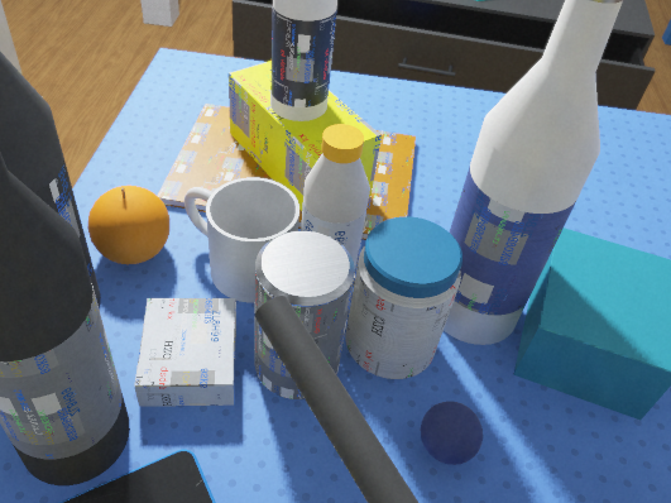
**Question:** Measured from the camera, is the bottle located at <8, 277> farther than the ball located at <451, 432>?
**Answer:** No.

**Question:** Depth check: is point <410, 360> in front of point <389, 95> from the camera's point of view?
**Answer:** Yes.

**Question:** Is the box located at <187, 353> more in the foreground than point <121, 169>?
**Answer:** Yes.

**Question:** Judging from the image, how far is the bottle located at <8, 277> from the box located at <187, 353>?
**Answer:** Roughly 0.200 m.

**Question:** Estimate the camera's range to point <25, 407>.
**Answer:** Roughly 0.353 m.

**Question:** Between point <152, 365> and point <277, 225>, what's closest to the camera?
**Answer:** Point <152, 365>.

